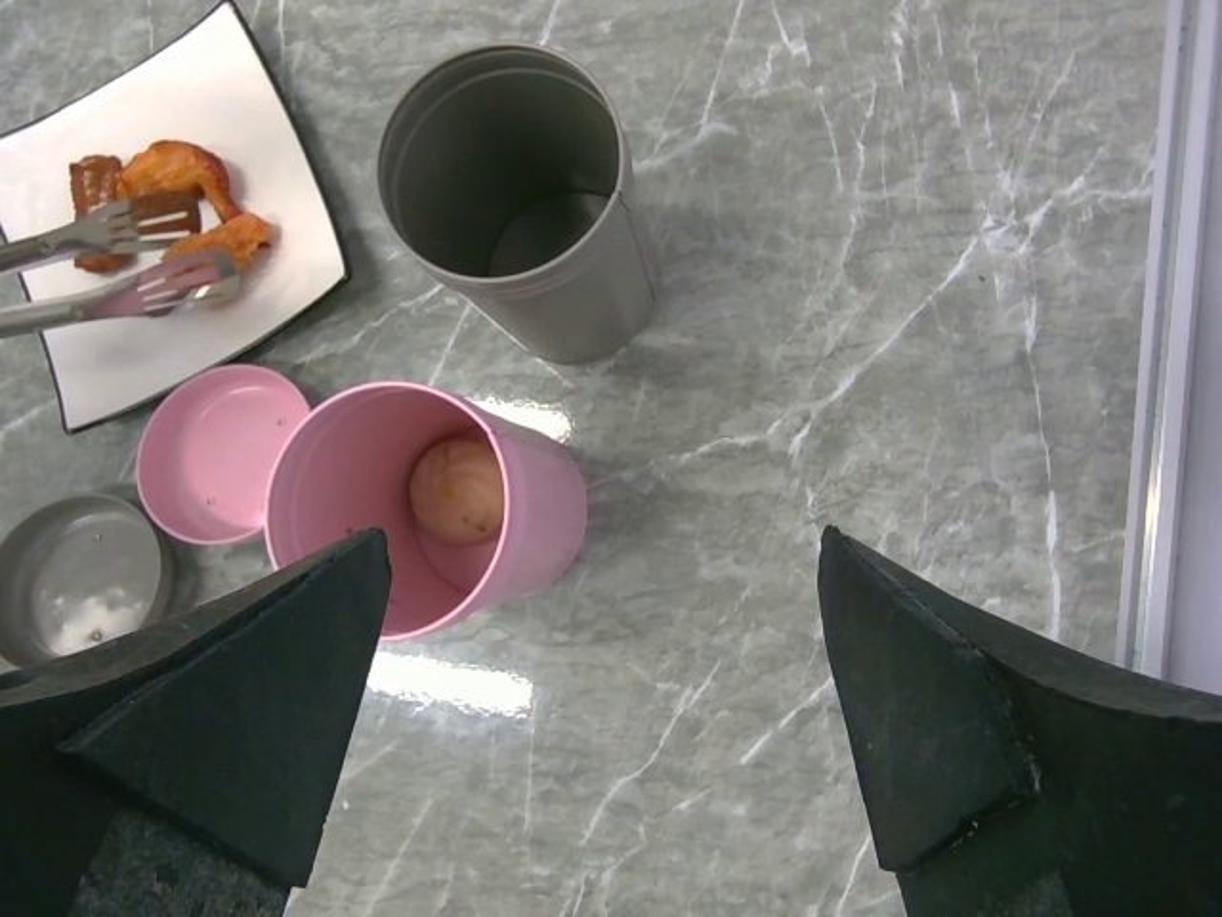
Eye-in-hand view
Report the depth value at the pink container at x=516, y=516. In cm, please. Looks like 29.8 centimeters.
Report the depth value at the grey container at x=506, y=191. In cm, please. Looks like 42.0 centimeters.
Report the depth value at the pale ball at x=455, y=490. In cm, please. Looks like 42.5 centimeters.
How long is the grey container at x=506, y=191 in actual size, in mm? I'd say 164 millimeters.
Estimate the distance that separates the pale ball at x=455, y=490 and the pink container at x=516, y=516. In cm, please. roughly 13.7 centimeters
